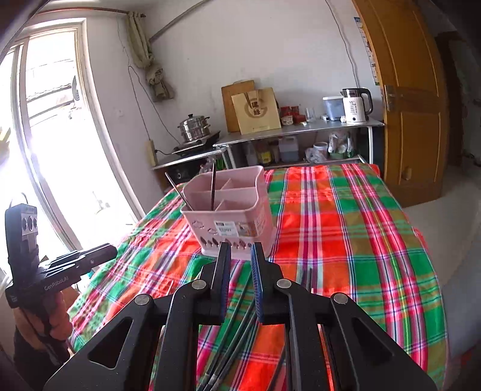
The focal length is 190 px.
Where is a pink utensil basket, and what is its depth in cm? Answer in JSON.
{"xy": [239, 219], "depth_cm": 28.2}
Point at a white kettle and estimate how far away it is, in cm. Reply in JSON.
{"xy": [354, 107], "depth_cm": 86.4}
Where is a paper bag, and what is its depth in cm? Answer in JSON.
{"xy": [256, 107], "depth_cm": 122.1}
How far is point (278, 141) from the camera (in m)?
1.448
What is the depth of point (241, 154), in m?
1.462
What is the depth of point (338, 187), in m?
0.439
